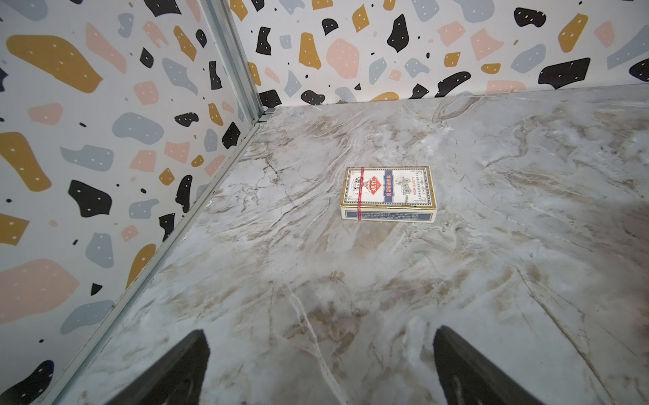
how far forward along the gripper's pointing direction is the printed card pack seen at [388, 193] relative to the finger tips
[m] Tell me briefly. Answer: 0.14 meters ahead.
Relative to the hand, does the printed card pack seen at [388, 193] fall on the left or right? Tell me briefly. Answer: Right, no doubt.
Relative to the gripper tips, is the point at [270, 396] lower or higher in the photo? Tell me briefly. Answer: In the photo, the point at [270, 396] appears lower than the gripper tips.
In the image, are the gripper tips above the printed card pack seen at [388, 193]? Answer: No.
